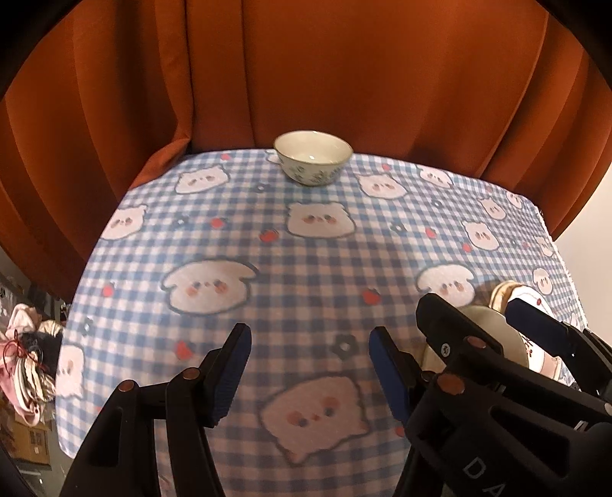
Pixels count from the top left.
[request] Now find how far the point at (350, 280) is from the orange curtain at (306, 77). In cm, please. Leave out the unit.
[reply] 36.0
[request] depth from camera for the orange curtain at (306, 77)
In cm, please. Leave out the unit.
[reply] 31.8
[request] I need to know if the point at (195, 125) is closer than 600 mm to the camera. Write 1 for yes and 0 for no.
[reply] 1
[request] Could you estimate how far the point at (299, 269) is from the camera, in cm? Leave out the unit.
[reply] 29.1
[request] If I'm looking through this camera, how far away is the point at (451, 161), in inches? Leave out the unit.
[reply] 18.7
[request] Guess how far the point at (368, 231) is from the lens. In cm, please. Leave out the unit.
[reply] 34.3
